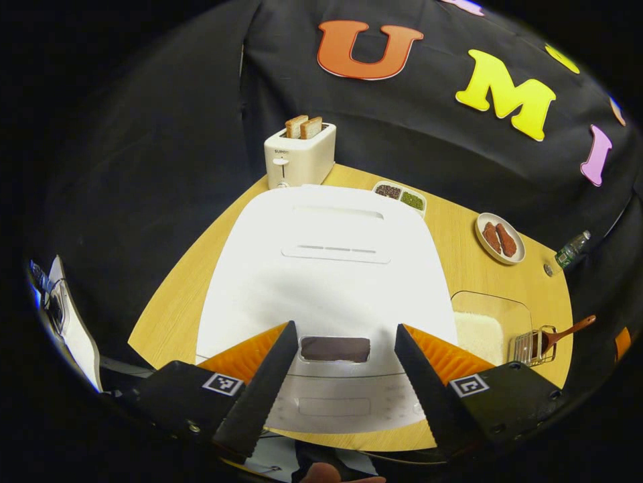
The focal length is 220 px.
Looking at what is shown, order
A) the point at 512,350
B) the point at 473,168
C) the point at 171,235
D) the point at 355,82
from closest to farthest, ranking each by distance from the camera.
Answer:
1. the point at 512,350
2. the point at 355,82
3. the point at 473,168
4. the point at 171,235

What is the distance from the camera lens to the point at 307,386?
12.4 centimetres

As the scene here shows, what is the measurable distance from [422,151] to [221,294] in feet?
2.15

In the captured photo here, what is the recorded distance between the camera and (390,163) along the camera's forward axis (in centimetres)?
61.8

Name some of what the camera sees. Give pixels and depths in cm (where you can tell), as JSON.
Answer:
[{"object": "chopstick holder", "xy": [532, 345]}, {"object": "toaster", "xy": [299, 155], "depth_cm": 39.0}, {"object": "bottle", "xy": [570, 249]}, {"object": "rice tray", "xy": [489, 322], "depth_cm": 27.2}, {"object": "wooden spoon", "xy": [585, 322]}, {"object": "plate", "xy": [499, 238], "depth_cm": 42.7}]

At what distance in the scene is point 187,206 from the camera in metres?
0.66

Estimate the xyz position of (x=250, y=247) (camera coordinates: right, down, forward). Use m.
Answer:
(-0.072, 0.006, 0.207)

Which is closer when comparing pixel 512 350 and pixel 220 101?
pixel 512 350

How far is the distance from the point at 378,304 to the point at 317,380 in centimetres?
8.9

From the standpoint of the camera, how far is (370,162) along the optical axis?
640 mm

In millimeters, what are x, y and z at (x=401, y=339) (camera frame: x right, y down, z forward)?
(54, 78, 128)

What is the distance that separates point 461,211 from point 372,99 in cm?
46.3

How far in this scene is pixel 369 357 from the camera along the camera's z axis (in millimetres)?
139

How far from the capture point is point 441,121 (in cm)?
45.5

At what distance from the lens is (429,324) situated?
0.15 m

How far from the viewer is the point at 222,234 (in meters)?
0.43

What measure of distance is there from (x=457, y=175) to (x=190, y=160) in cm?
87.5

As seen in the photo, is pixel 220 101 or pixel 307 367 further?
pixel 220 101
